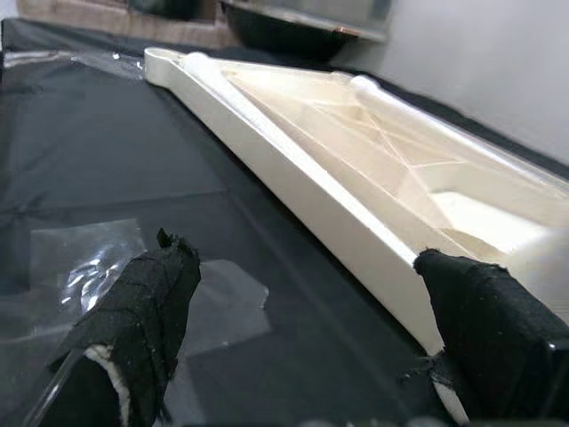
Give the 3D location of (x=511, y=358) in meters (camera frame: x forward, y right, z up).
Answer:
(0.067, 0.041, -0.027)

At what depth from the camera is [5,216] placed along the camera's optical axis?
0.185 meters

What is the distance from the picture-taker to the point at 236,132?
0.985 ft

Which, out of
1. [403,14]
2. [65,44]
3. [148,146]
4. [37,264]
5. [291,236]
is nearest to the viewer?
[37,264]

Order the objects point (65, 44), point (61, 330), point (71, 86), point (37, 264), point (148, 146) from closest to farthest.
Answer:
point (61, 330) → point (37, 264) → point (148, 146) → point (71, 86) → point (65, 44)

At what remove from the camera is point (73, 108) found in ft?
1.023

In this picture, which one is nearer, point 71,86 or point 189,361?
point 189,361

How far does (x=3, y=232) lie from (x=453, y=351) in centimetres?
20.1

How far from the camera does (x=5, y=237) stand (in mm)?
172

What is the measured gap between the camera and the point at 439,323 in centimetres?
9.1

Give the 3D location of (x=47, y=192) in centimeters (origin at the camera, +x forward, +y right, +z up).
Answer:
(20.8, -14.0, 1.2)

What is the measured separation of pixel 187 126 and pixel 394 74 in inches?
26.37

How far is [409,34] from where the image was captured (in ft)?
2.670

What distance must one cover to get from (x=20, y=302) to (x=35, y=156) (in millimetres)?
132

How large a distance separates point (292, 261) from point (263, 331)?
0.056 meters

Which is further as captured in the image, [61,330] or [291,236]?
[291,236]

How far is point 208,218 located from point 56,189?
9.0cm

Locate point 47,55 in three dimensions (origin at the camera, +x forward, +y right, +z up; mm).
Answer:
(410, -276, 180)

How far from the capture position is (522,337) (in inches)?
2.54

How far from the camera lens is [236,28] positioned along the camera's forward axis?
2.629 ft

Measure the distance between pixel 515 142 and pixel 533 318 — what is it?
2.252 feet

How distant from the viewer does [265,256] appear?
0.207 meters
